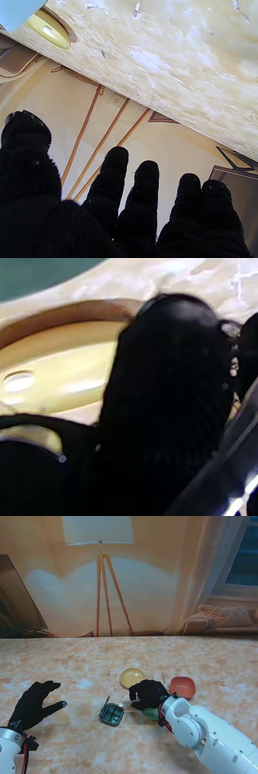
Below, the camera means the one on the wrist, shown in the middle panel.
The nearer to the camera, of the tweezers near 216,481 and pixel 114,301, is the tweezers near 216,481.
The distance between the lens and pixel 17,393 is 23.2 centimeters.
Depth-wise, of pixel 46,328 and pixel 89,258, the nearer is pixel 89,258.
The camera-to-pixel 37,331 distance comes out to 20.2 centimeters.
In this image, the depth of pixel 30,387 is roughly 23.1 centimeters.
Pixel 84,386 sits 24.7 centimeters from the camera.
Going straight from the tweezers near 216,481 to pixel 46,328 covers 13.8 centimeters.
